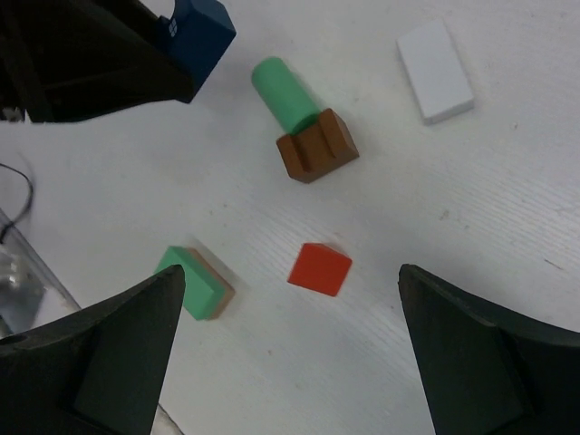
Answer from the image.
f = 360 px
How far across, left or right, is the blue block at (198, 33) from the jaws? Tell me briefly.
2.2 in to the left or so.

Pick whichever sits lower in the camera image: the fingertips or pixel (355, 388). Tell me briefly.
Pixel (355, 388) is lower in the camera image.

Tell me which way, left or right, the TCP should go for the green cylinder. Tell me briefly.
left

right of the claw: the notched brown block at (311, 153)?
Yes.

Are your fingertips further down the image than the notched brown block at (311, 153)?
Yes.

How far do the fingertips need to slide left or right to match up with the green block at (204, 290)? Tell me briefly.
Estimate: 2.7 in to the left.

